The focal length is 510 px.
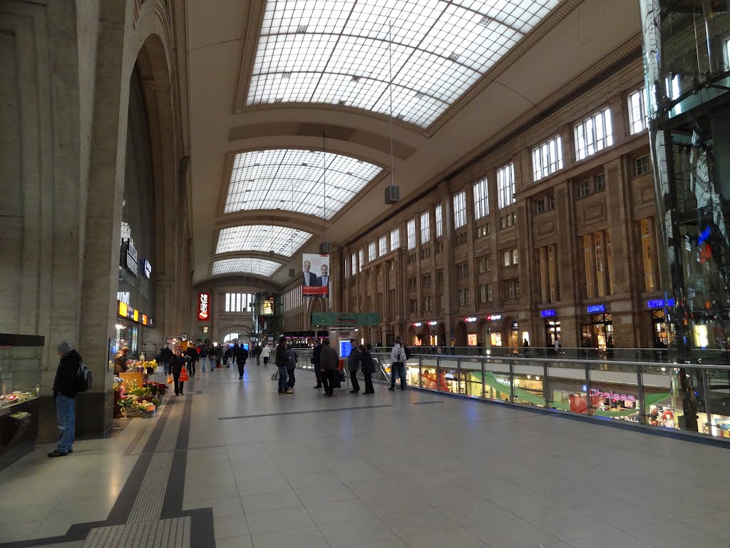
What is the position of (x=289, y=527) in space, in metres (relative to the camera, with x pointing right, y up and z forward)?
(-0.56, -1.88, 3.79)

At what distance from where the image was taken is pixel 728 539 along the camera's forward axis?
337 cm

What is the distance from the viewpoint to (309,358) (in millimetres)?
27859

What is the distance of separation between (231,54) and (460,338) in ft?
78.5

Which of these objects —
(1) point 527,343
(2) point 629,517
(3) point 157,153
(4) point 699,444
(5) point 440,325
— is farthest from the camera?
(5) point 440,325

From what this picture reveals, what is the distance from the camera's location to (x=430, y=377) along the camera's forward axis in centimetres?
1408

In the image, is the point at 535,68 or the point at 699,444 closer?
the point at 699,444

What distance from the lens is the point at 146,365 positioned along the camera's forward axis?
15578mm

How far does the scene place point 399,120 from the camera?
110 ft

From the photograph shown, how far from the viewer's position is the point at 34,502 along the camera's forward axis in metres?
4.60

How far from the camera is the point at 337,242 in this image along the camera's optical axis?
62344 millimetres

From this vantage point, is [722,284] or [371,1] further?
[371,1]

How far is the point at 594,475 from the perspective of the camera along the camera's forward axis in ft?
16.2

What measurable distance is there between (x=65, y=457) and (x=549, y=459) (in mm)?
5914

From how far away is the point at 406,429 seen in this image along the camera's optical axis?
7.74 m

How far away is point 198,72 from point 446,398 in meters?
19.6

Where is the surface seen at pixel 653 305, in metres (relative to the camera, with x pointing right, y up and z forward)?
(12.50, -1.34, 22.19)

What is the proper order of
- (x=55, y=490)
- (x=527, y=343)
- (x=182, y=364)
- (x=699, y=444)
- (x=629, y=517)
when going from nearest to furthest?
(x=629, y=517), (x=55, y=490), (x=699, y=444), (x=182, y=364), (x=527, y=343)

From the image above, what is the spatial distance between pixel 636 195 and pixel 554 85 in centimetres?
733

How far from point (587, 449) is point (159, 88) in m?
19.6

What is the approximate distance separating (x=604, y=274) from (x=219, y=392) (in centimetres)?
1932

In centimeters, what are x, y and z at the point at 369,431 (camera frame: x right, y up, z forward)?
(7, -236, 767)

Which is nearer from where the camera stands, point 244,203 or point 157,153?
point 157,153
